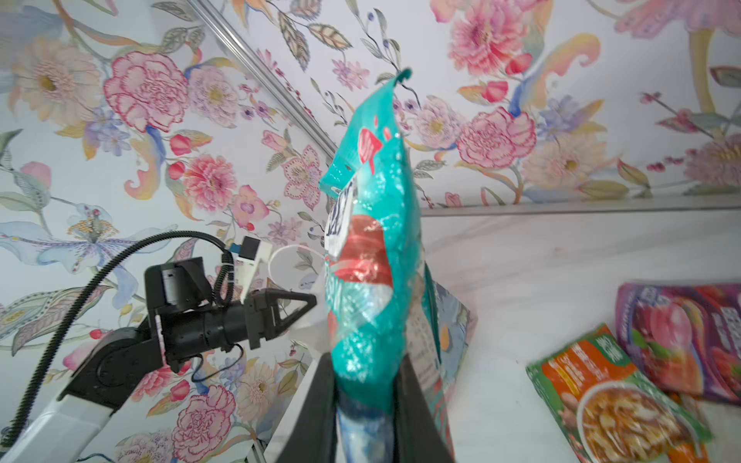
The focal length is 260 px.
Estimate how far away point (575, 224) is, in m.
0.476
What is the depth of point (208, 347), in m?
0.361
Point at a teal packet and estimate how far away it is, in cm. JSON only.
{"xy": [379, 290], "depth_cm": 7.1}
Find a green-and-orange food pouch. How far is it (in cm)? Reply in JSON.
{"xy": [621, 423], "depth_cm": 29.3}
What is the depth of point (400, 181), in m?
0.074
